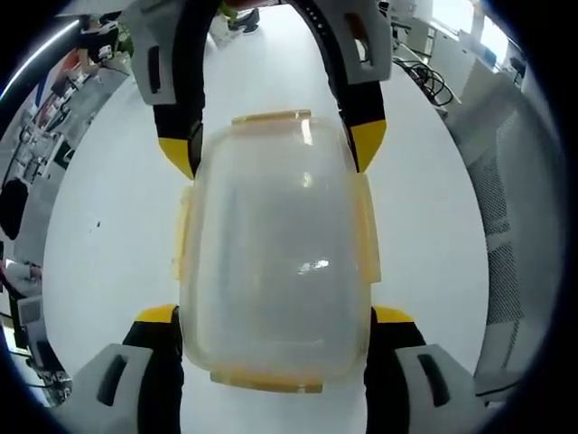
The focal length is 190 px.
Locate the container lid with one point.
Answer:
[312,266]

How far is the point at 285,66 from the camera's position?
0.286m

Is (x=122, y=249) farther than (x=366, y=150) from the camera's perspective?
Yes

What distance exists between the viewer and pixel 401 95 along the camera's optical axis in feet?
0.729

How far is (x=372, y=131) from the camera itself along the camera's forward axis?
88 millimetres

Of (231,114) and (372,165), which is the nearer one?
(372,165)

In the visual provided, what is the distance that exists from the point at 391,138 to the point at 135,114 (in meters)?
0.621

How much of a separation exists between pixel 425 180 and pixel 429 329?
16.3 cm

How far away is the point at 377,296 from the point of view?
0.485ft

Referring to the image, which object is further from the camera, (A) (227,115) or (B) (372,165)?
(A) (227,115)

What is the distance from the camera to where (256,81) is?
277 millimetres

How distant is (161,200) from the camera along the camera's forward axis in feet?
0.731

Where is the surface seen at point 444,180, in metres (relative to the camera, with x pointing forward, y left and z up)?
(0.168, -0.195, 0.047)

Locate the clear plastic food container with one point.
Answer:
[276, 261]

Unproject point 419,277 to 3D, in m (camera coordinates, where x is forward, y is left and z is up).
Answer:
(0.144, -0.130, -0.056)

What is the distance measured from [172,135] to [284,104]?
202 millimetres

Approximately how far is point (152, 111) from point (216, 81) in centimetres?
18.7

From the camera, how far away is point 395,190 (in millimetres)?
176

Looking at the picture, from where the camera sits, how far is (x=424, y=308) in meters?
0.133
